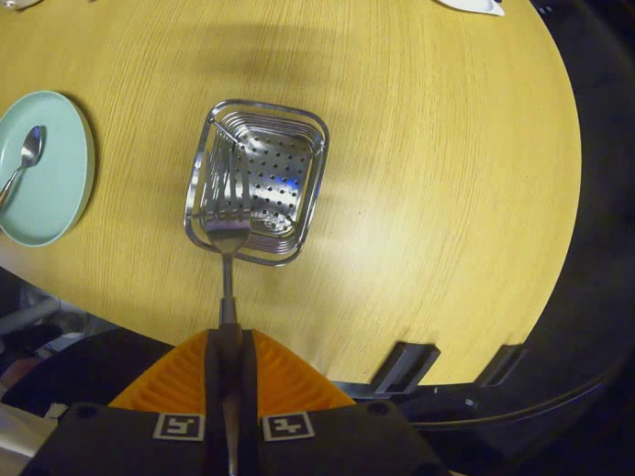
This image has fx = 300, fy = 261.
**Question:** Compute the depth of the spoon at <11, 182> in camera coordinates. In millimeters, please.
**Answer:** Approximately 223 millimeters

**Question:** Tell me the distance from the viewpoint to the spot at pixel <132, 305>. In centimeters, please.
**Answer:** Approximately 29.5 centimeters

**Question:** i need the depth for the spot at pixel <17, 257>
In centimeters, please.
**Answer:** Approximately 26.3 centimeters

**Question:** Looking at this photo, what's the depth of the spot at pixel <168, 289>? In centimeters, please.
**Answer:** Approximately 29.5 centimeters

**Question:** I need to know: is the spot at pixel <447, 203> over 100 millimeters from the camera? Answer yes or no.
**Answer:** Yes

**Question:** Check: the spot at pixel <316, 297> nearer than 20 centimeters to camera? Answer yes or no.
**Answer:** No

